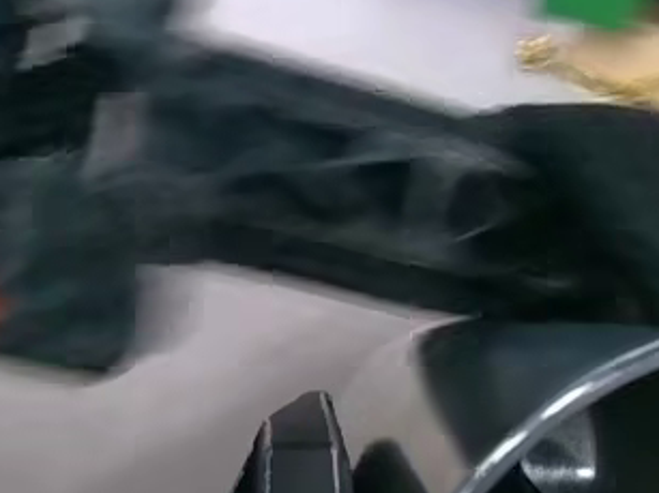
How far is pixel <507, 46> to pixel <587, 50>, in mm? No need to be exact. Spell it out. -> Forty-two millimetres
I need to know if pixel <507, 46> is closer than 970 millimetres to the camera. True or false? -> True
depth of pixel <587, 50>
Answer in mm. No need to be exact. Spell it out. -> Three hundred eighty-eight millimetres
Tell me the distance between the camera and pixel <511, 58>. Answer in mm. No need to be exact. Spell it out. -> Four hundred eight millimetres
Camera distance of pixel <333, 481>, in mm? No need to be exact. Spell it out. -> Sixty-nine millimetres
In three-dimensional space, how far apart are pixel <333, 481> and pixel <511, 58>, in mm? No need to be exact. Spell it out. -> Three hundred sixty-four millimetres
